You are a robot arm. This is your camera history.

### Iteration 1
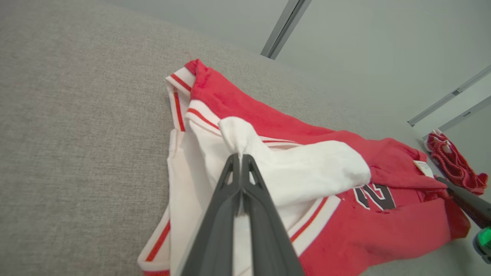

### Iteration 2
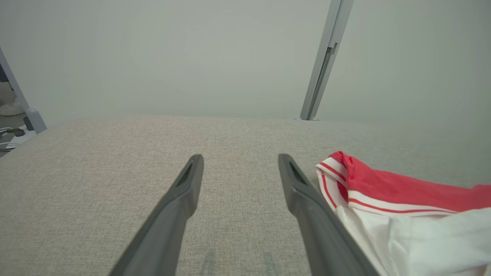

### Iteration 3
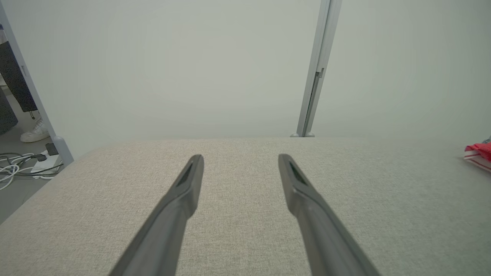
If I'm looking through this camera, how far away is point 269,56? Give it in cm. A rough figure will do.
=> 65 centimetres
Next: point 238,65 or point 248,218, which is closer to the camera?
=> point 248,218
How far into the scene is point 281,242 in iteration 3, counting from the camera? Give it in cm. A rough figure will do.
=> 22 centimetres
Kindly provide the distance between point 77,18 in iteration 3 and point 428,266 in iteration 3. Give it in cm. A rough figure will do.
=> 97 centimetres
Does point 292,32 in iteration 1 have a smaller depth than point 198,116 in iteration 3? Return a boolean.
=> true
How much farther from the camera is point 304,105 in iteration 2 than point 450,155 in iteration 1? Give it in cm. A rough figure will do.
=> 34 centimetres
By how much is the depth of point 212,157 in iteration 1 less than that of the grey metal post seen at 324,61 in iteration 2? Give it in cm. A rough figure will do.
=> 51 centimetres
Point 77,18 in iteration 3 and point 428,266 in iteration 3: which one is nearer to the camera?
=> point 428,266 in iteration 3
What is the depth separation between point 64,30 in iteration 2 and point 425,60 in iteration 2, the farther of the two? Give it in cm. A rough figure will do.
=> 11 centimetres
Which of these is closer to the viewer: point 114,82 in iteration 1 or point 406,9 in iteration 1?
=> point 114,82 in iteration 1
